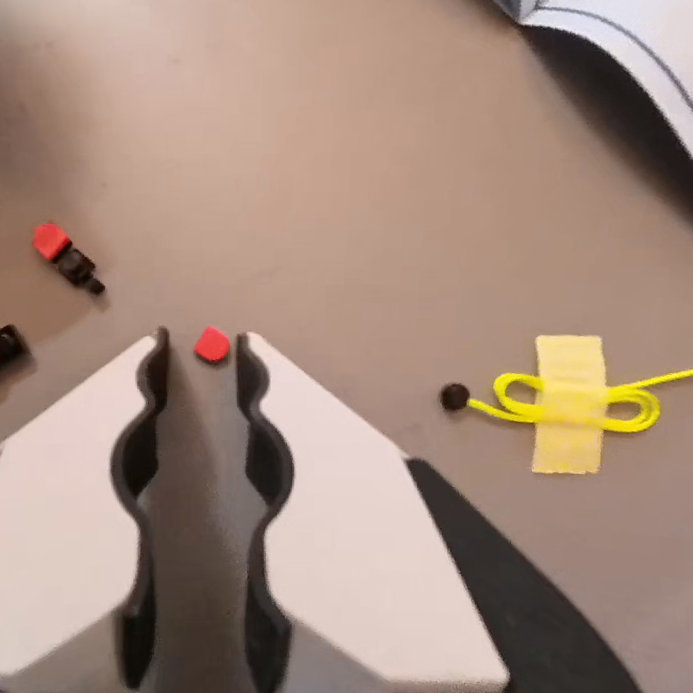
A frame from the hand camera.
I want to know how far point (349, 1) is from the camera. 16.6 cm.
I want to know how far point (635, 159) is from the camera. 17.5 cm.
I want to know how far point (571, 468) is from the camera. 16.6 cm.
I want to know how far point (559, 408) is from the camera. 16.4 cm.
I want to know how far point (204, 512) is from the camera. 15.0 cm.
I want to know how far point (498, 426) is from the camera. 16.5 cm.
